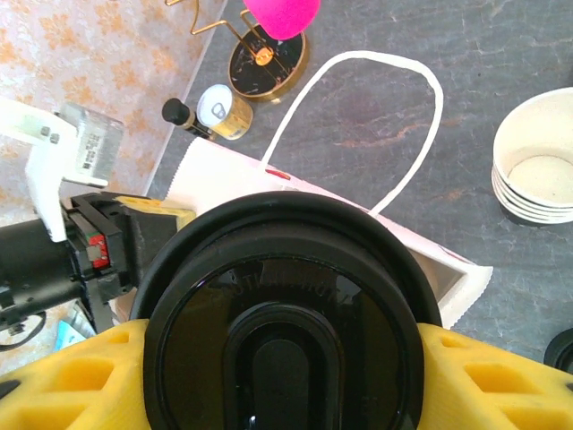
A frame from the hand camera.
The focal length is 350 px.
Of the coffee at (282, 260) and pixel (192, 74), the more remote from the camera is pixel (192, 74).
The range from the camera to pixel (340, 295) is 0.083 meters.
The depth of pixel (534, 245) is 0.391 meters.
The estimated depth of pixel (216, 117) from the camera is 0.578 meters.
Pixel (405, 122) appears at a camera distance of 0.490 meters.
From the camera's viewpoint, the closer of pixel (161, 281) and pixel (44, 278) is pixel (161, 281).
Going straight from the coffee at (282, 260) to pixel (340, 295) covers 0.016 meters.
